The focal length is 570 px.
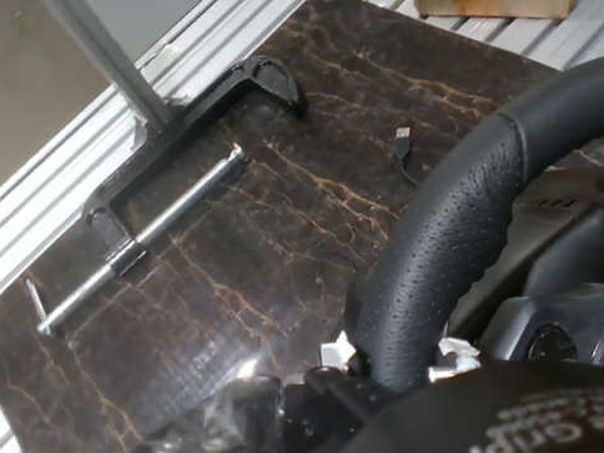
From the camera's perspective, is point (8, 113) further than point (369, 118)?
Yes

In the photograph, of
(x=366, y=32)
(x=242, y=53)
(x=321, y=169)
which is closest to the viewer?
(x=321, y=169)

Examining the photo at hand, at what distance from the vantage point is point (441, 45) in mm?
620

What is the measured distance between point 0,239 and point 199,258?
12.28 inches

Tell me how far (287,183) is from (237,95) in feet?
0.52

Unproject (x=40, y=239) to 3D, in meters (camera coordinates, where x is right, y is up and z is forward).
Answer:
(-0.319, -0.016, 0.695)

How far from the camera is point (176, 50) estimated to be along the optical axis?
0.81 m

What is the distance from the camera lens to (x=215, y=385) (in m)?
0.50

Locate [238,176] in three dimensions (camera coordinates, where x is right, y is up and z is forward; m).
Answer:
(-0.070, 0.055, 0.626)

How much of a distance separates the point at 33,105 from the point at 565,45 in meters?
1.70

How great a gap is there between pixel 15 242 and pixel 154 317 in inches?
10.43

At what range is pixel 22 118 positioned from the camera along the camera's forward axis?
6.011 ft

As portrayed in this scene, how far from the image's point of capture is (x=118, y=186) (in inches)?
25.81

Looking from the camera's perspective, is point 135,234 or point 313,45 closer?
point 135,234

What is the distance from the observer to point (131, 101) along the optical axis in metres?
0.64

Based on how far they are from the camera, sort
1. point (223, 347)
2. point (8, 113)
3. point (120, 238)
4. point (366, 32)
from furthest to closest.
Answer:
1. point (8, 113)
2. point (366, 32)
3. point (120, 238)
4. point (223, 347)

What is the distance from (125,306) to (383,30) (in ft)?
1.39

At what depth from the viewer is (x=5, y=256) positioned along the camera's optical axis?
70.3 cm

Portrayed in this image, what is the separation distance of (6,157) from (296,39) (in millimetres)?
1497

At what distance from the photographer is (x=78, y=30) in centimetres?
55.7

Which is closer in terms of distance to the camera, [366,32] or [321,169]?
[321,169]

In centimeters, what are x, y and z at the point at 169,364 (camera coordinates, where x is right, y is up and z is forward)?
(-12.4, -12.9, 53.0)

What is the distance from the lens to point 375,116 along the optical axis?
0.60m
